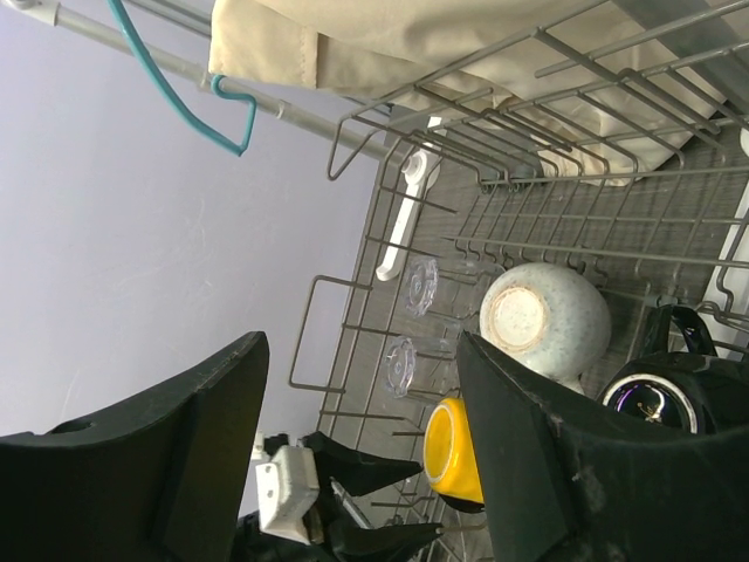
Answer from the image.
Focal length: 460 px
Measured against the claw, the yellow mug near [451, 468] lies right.
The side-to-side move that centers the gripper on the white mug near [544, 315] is 13 centimeters right.
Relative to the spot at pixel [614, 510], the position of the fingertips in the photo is higher.
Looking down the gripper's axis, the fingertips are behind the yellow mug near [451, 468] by 4 centimeters.
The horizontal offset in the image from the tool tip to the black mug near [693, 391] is 15 centimeters right.
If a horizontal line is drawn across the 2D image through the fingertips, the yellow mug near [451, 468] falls below it.
